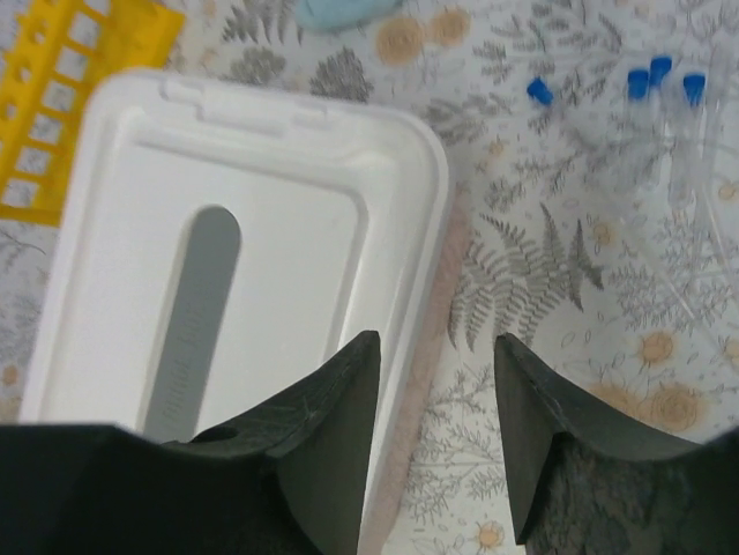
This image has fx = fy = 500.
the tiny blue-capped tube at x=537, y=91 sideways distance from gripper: 3 inches to the right.
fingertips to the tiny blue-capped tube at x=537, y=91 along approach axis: 9 inches.
